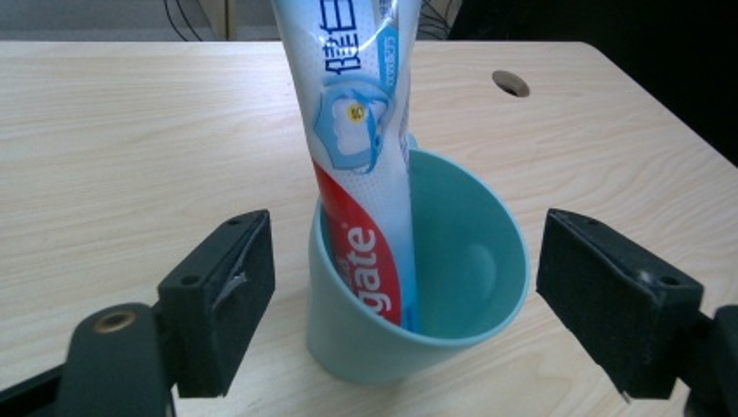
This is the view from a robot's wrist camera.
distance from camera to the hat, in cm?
I'd need a view that shows the hat, and this one doesn't.
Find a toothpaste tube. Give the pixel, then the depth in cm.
(362, 164), 11.9 centimetres
